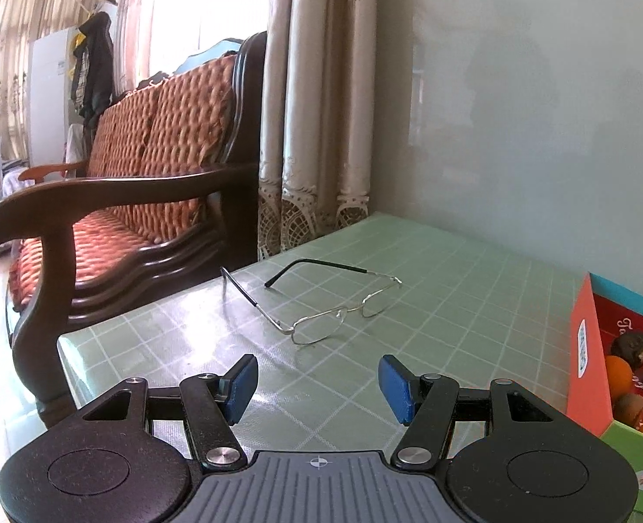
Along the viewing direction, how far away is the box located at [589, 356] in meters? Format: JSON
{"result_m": 0.164}
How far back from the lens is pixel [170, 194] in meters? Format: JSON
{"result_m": 0.527}
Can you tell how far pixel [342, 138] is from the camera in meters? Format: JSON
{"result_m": 0.568}
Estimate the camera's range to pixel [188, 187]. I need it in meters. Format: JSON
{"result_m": 0.554}
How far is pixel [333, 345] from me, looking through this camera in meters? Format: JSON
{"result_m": 0.240}
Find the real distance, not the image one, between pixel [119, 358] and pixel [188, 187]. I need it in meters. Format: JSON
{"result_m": 0.419}
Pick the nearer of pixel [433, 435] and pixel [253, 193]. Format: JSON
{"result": "pixel [433, 435]"}
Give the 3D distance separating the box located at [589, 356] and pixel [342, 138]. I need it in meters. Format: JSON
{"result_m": 0.519}
